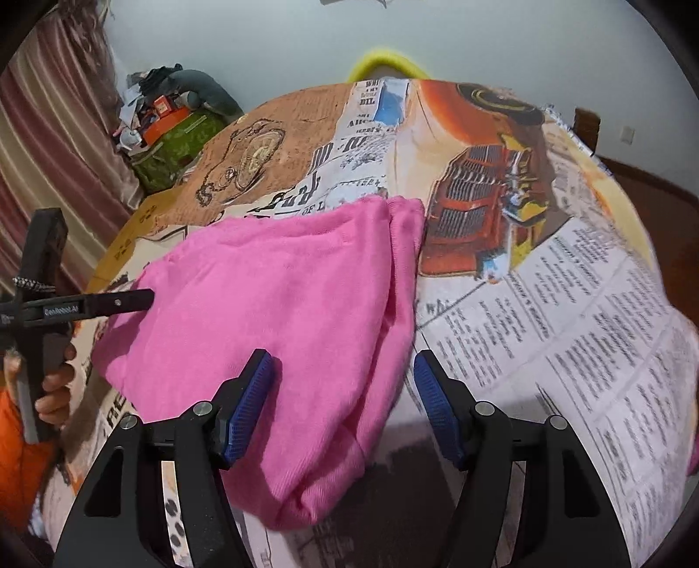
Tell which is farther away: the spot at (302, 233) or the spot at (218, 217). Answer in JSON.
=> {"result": "spot at (218, 217)"}
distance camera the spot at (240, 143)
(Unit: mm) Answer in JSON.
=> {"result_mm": 483}
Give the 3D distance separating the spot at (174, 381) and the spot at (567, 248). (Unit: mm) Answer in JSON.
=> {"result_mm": 239}
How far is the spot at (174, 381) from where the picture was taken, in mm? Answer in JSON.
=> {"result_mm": 128}
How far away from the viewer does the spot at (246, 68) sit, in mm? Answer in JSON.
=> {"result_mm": 1015}
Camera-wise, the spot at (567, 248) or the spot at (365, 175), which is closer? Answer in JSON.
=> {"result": "spot at (567, 248)"}
